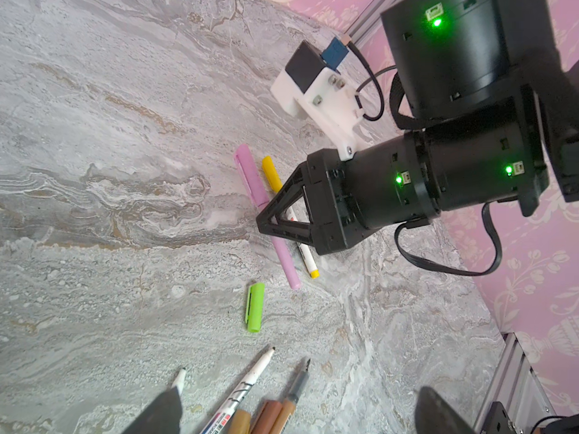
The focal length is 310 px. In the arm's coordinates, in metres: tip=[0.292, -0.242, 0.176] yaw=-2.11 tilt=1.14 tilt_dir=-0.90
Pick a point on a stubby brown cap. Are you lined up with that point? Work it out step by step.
Stubby brown cap: at (260, 430)
Where the gripper would land if lowered straight down: (138, 421)
Gap right in the image ~ 0.089 m
Gap up in the image ~ -0.005 m
Image right, in the arm's axes = (cos(yaw), sin(yaw)) = (cos(-2.11), sin(-2.11)) = (-0.513, -0.858)
Image up, in the arm's axes = (-sin(yaw), cos(yaw)) = (0.858, -0.513)
Move = gap right * image right + gap up * image up = 0.089 * (-0.513, -0.858) + (-0.005) * (0.858, -0.513) = (-0.050, -0.074) m
Goal = tip + move = (0.292, -0.242) + (-0.050, -0.074) = (0.242, -0.316) m
Distance to move = sqrt((-0.050)**2 + (-0.074)**2) = 0.089 m
Lined up (within 0.02 m)? 0.089 >= 0.02, so no
